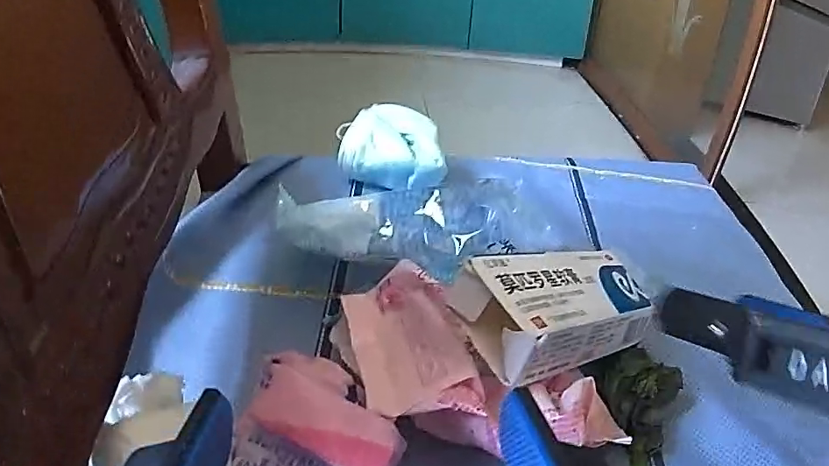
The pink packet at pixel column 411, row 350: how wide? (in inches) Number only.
1.7
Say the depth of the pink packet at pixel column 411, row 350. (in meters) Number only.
0.198
